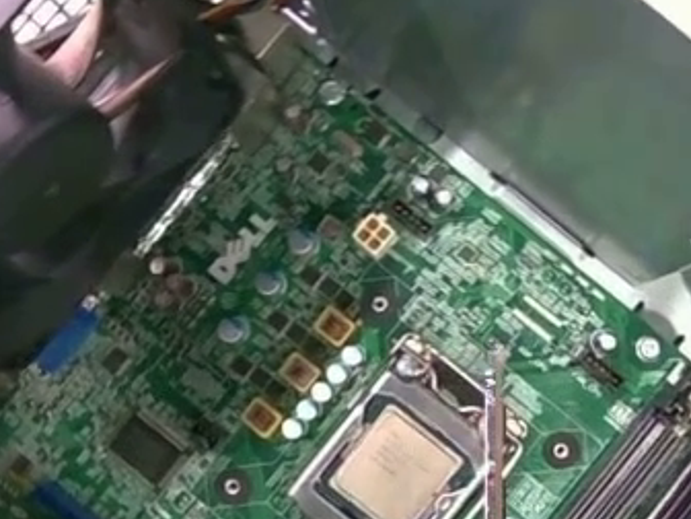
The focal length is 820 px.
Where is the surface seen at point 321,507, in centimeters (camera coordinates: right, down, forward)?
(-0.8, 7.8, 25.3)

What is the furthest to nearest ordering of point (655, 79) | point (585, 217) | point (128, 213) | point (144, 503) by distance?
point (144, 503), point (585, 217), point (128, 213), point (655, 79)

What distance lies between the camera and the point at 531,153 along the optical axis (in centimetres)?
23.0

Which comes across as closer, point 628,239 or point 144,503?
point 628,239

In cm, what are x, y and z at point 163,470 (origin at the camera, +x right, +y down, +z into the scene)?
(-5.8, 6.7, 26.3)

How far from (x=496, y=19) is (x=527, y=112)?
38mm

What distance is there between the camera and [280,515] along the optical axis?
0.851 ft

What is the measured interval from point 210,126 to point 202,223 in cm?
6.3

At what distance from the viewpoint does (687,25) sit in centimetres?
12.4

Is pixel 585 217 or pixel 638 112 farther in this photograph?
pixel 585 217

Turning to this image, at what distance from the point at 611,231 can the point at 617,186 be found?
0.125 ft

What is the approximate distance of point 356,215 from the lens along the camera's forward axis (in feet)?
0.884

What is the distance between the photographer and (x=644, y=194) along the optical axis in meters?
0.192

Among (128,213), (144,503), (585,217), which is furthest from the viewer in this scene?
(144,503)

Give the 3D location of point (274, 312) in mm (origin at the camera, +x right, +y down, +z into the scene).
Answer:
(-22, 17, 268)

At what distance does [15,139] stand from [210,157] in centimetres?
11.7

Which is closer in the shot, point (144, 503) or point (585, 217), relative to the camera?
point (585, 217)

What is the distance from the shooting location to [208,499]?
10.31 inches

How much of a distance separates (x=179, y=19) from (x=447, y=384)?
0.134 meters

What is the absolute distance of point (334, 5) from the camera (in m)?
0.246

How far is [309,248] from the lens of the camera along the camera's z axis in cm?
26.3

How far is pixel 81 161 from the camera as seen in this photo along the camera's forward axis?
180mm

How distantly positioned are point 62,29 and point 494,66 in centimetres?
9.7
